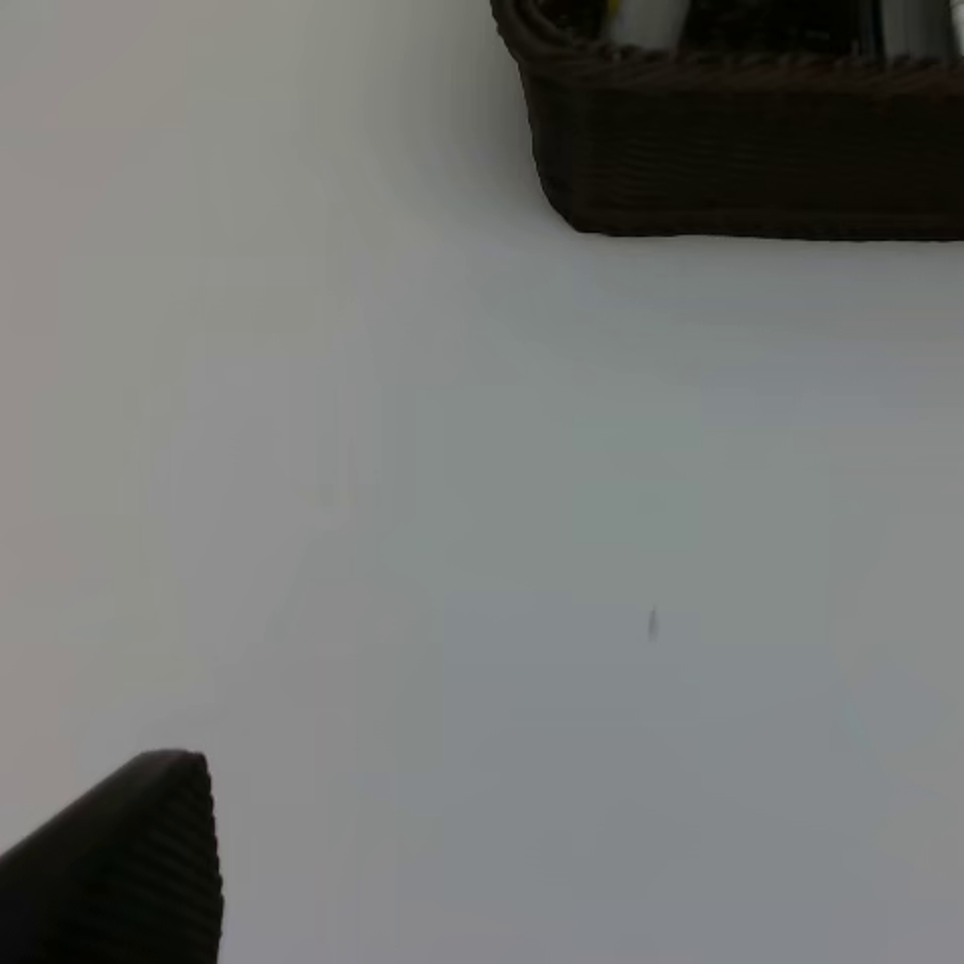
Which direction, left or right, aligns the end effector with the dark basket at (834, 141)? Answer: right
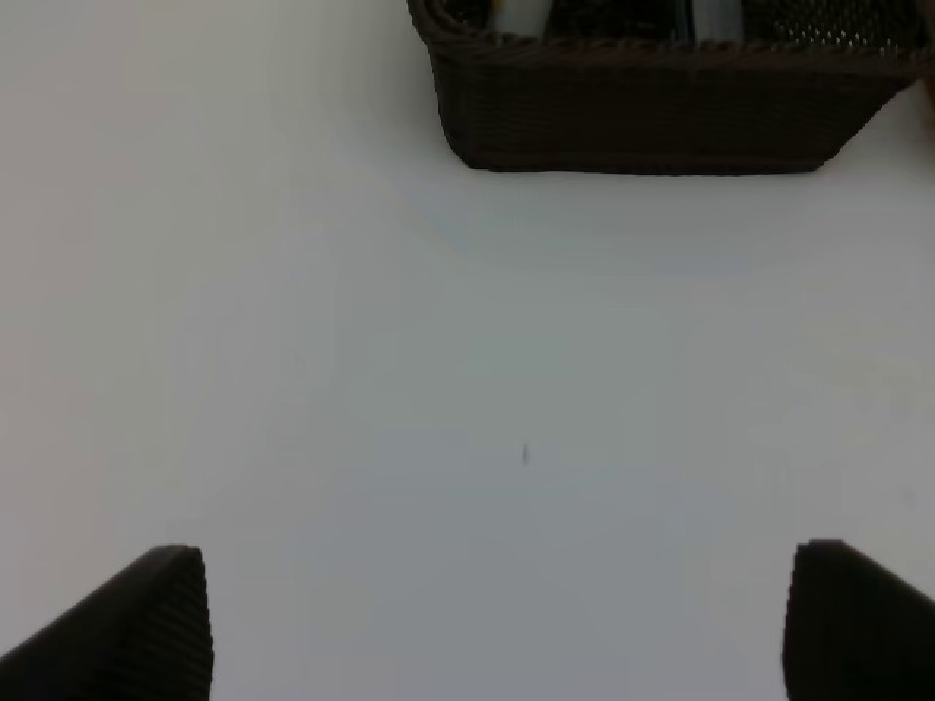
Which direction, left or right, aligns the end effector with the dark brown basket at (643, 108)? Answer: right
